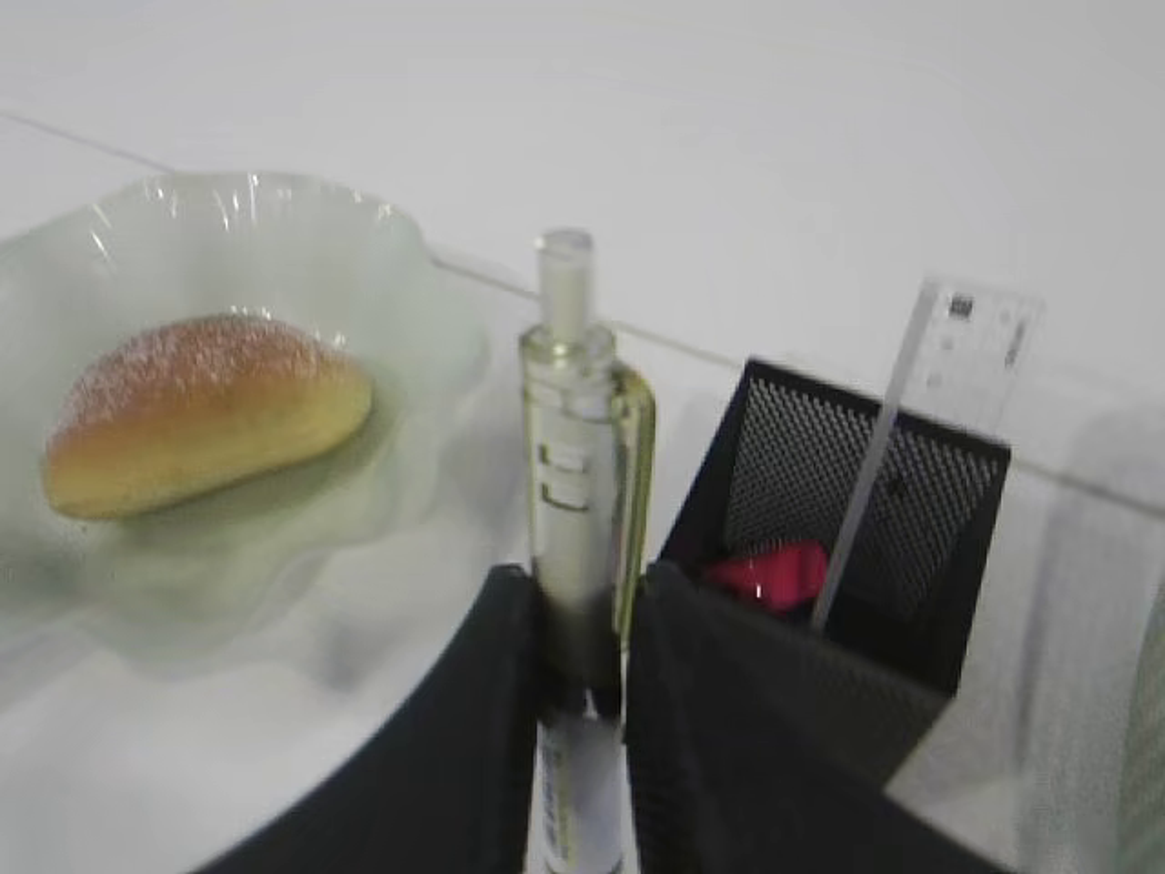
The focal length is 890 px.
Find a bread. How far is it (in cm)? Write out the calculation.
Pixel: (212, 401)
Opposite edges: (171, 325), (223, 484)
Size in pixels = sqrt((223 - 171)^2 + (484 - 325)^2) = 167 px
Physical size: about 6.0 cm
Depth = focal length * physical size / size in pixels = 890 * 6.0 / 167 = 32.0 cm
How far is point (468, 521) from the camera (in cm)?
34.8
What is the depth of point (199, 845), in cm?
27.8
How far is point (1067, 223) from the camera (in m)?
0.44
